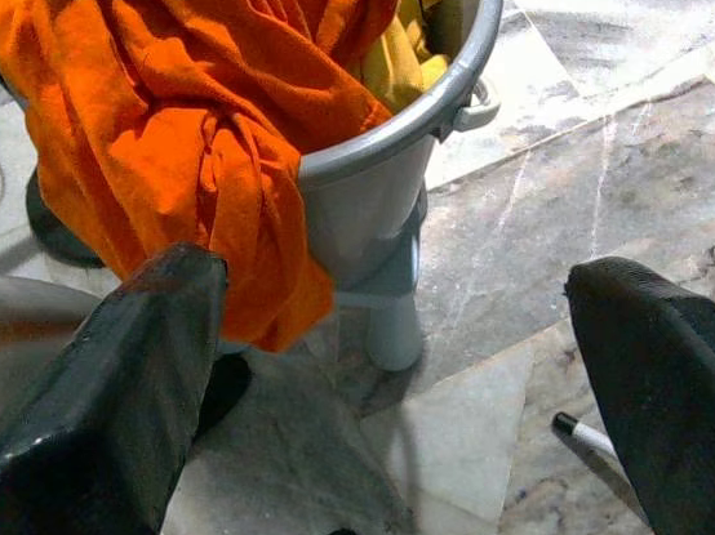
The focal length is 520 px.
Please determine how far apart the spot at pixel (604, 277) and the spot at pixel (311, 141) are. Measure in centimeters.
About 22.9 centimeters, straight-line.

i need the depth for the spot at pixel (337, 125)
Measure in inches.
It's roughly 11.6 inches from the lens.

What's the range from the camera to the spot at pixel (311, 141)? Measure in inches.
Maybe 11.5 inches.

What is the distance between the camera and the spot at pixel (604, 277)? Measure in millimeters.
It's 87 millimeters away.

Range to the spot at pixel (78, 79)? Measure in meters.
0.253 meters.

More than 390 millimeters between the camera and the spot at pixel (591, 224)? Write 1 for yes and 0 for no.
1

